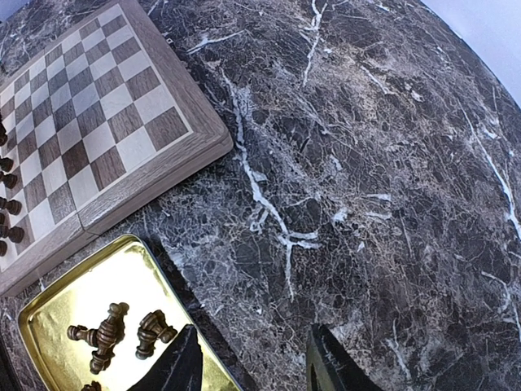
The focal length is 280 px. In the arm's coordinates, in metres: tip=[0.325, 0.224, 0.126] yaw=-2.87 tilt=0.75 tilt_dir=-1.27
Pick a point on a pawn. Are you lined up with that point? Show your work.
Pawn: pixel (15, 234)
Where the gripper would land if lowered vertically: (258, 308)
Gap right in the image ≈ -0.224 m
Gap up in the image ≈ 0.046 m
Image right, in the arm's axes = (cos(yaw), sin(yaw)) = (cos(-2.87), sin(-2.87)) = (-0.963, -0.268)
Image up, in the arm's axes = (-sin(yaw), cos(yaw)) = (0.268, -0.963)
Move = gap right × image right + gap up × image up = -0.224 × (-0.963, -0.268) + 0.046 × (0.268, -0.963) = (0.228, 0.016) m
Target = tip + move = (0.325, 0.224) + (0.228, 0.016) = (0.553, 0.240) m
Length of the move = √(0.228² + 0.016²) = 0.229 m
Lined up (within 0.02 m)? 0.229 ≥ 0.02, so no
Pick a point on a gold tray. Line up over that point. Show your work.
Gold tray: pixel (122, 272)
Where the gripper would land if lowered vertically: (258, 308)
Gap right in the image ≈ -0.114 m
Gap up in the image ≈ 0.023 m
Image right, in the arm's axes = (cos(yaw), sin(yaw)) = (cos(-2.87), sin(-2.87)) = (-0.963, -0.268)
Image up, in the arm's axes = (-sin(yaw), cos(yaw)) = (0.268, -0.963)
Move = gap right × image right + gap up × image up = -0.114 × (-0.963, -0.268) + 0.023 × (0.268, -0.963) = (0.116, 0.008) m
Target = tip + move = (0.325, 0.224) + (0.116, 0.008) = (0.441, 0.232) m
Length of the move = √(0.116² + 0.008²) = 0.116 m
Already lined up (within 0.02 m)? 0.116 ≥ 0.02, so no
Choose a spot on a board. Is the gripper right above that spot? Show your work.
Board: pixel (107, 121)
Where the gripper would land if lowered vertically: (258, 308)
Gap right in the image ≈ -0.134 m
Gap up in the image ≈ 0.153 m
Image right, in the arm's axes = (cos(yaw), sin(yaw)) = (cos(-2.87), sin(-2.87)) = (-0.963, -0.268)
Image up, in the arm's axes = (-sin(yaw), cos(yaw)) = (0.268, -0.963)
Move = gap right × image right + gap up × image up = -0.134 × (-0.963, -0.268) + 0.153 × (0.268, -0.963) = (0.170, -0.111) m
Target = tip + move = (0.325, 0.224) + (0.170, -0.111) = (0.495, 0.113) m
Length of the move = √(0.170² + (-0.111)²) = 0.203 m
Lined up (within 0.02 m)? 0.203 ≥ 0.02, so no
